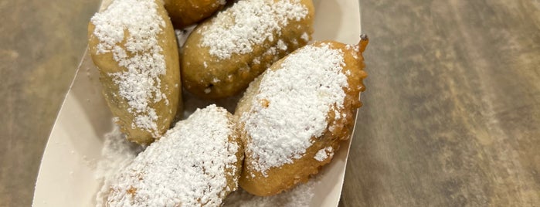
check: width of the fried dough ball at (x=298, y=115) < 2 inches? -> Yes.
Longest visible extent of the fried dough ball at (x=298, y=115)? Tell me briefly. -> around 2.8 inches
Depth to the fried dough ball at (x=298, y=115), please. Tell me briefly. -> The camera is 9.5 inches from the fried dough ball at (x=298, y=115).
